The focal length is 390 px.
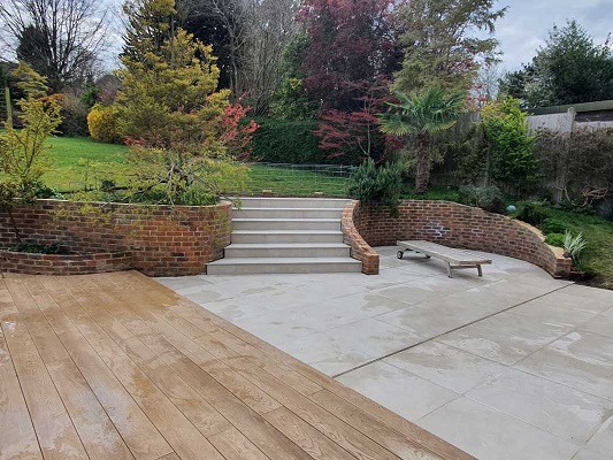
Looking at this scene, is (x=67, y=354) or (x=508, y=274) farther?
(x=508, y=274)

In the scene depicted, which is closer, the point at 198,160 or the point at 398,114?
the point at 198,160

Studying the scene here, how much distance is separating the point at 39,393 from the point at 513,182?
855cm

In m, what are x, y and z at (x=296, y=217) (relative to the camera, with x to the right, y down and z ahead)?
(-0.18, -0.21, 7.00)

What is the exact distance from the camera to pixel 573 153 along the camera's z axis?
7.55 meters

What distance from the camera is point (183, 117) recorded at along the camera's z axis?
5574mm

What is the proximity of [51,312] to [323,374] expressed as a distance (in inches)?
103

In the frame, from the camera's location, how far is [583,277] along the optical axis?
226 inches

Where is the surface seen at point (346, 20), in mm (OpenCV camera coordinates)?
(1130, -5899, 11089)

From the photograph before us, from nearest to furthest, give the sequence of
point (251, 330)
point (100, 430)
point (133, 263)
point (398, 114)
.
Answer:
point (100, 430) < point (251, 330) < point (133, 263) < point (398, 114)

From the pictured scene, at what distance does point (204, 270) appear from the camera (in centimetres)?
541

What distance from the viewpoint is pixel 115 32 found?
20260 mm

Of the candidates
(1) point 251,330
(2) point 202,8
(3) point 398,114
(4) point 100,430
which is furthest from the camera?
(2) point 202,8

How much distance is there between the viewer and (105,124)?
1390cm

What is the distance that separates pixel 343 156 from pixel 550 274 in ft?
21.1

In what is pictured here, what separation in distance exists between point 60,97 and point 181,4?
33.5 ft

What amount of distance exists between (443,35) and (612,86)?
8.88 metres

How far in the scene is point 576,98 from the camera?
14.2m

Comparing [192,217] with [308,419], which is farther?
[192,217]

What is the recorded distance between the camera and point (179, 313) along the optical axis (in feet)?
12.5

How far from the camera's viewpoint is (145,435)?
200cm

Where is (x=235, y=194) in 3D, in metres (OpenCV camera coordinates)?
(-1.37, -0.67, 7.57)

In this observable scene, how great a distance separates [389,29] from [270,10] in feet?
20.5
